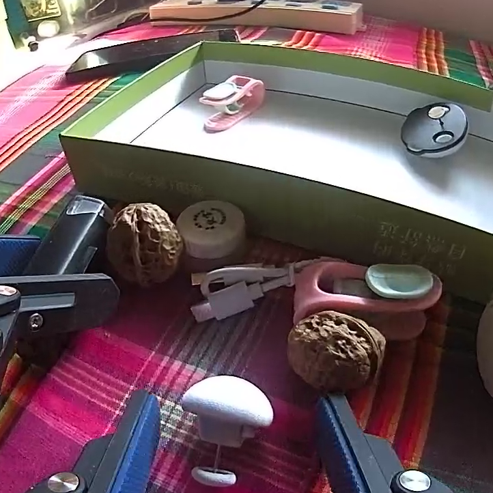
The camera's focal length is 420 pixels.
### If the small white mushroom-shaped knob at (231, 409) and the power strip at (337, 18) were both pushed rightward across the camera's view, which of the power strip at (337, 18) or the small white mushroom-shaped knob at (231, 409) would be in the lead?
the power strip

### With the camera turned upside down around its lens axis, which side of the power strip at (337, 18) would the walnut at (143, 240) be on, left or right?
right

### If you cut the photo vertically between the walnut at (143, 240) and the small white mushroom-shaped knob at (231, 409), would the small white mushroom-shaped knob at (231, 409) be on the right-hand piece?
yes

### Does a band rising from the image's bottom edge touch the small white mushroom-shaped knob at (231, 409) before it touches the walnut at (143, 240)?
yes

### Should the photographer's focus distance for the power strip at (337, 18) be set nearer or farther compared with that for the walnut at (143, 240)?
farther

